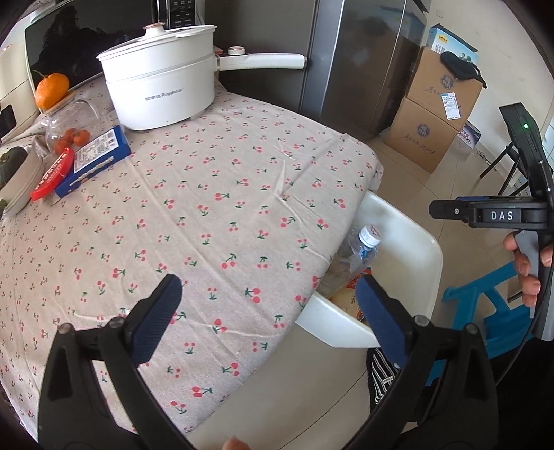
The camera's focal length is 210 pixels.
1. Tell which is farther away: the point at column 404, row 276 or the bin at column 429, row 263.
point at column 404, row 276
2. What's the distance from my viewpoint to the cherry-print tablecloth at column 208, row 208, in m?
0.242
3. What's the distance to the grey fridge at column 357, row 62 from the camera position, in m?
0.418
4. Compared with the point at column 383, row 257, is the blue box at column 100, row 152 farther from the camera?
no
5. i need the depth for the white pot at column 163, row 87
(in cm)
26.3
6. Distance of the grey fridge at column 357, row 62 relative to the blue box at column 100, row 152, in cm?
61.7
